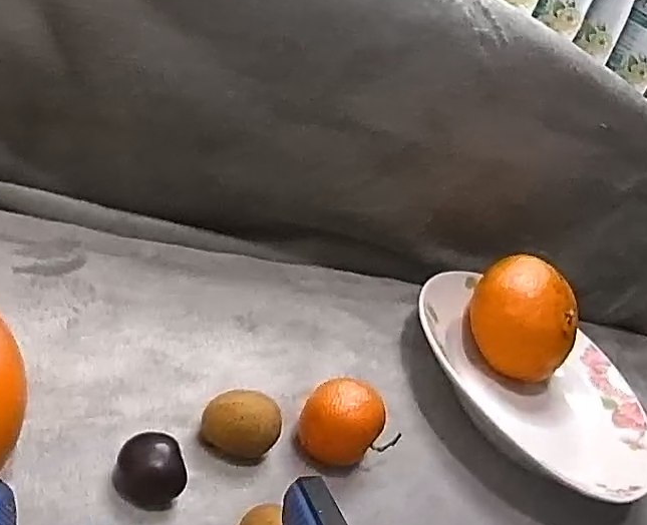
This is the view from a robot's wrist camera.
The range from the camera to the spot at pixel column 534, row 27 is 14 inches.
The rolled grey blanket at column 120, row 16 appears at a camera distance of 10 inches.
The depth of the mandarin at column 340, row 421 is 9 inches.
Between the dark plum at column 150, row 467 and the kiwi-brown fruit at column 240, row 423, the one that lies farther from the camera is the kiwi-brown fruit.
From the viewpoint of this photo, the spot at pixel column 616, row 297 is 20 inches away.
The estimated depth of the spot at pixel column 495, row 226 from the camera is 16 inches.
When the spot at pixel column 145, row 514 and the spot at pixel column 441, row 481 are compared by distance to the camera, the closer is the spot at pixel column 145, row 514.
In camera coordinates, the spot at pixel column 90, row 336 has a depth of 10 inches.
